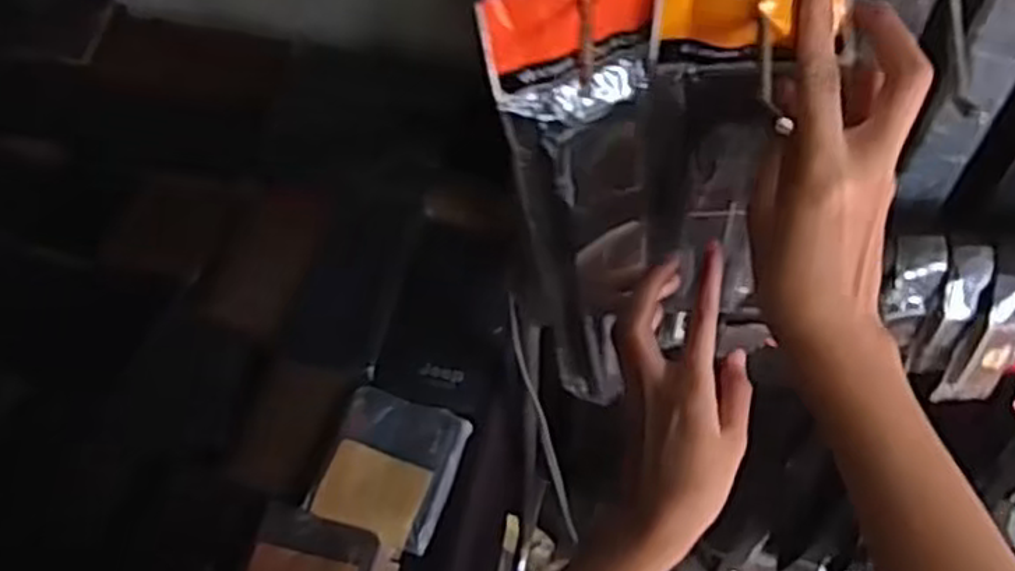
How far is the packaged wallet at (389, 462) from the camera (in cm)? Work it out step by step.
Edge pixels: (451, 412), (390, 556)
Actual size ≈ 13.1 cm
Size in the image = √((451 - 390)² + (556 - 412)²) = 156 px
Focal length ≈ 930 px
Depth = focal length · actual size / size in the image = 930 · 13.1 / 156 = 78.1 cm
